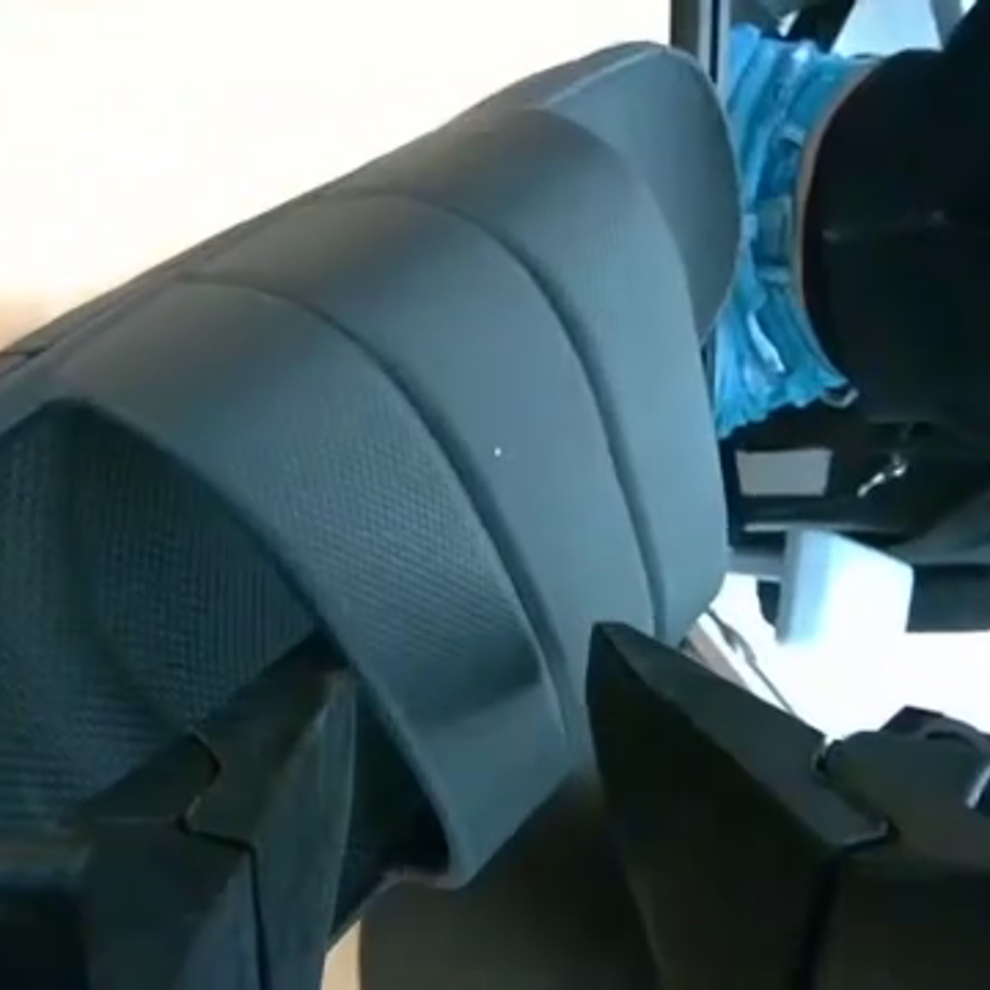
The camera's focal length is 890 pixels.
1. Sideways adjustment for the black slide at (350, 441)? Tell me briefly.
Something like 12 millimeters left.
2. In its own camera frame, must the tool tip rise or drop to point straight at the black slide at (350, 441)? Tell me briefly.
Up, in the image.
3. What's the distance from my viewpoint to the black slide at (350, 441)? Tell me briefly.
96 millimeters from the camera.
